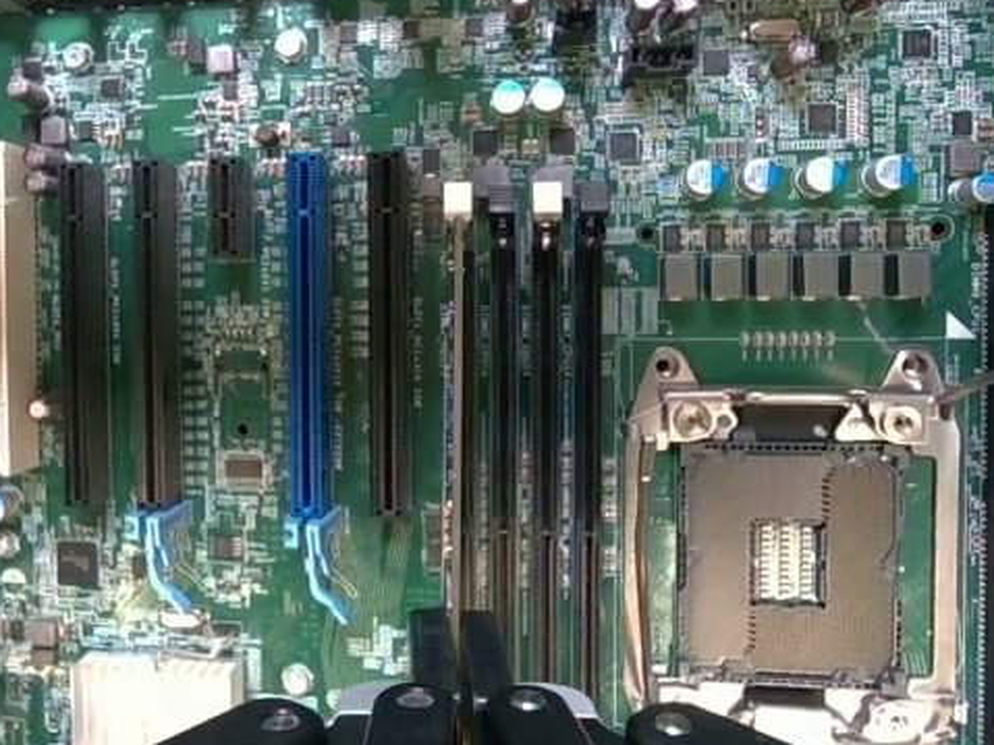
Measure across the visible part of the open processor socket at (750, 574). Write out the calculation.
Actual size: about 7.6 cm
Opposite edges: (626, 576), (956, 573)
Apparent size = sqrt((956 - 626)^2 + (576 - 573)^2) = 330 px
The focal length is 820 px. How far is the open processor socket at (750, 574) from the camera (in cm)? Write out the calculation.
Distance from the camera = focal length * actual size / apparent size = 820 * 7.6 / 330 = 18.9 cm
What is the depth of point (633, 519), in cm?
20.1
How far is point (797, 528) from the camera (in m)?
0.195
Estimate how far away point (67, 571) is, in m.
0.223
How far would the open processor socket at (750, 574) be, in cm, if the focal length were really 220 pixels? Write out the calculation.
Distance from the camera = focal length * actual size / apparent size = 220 * 7.6 / 330 = 5.1 cm
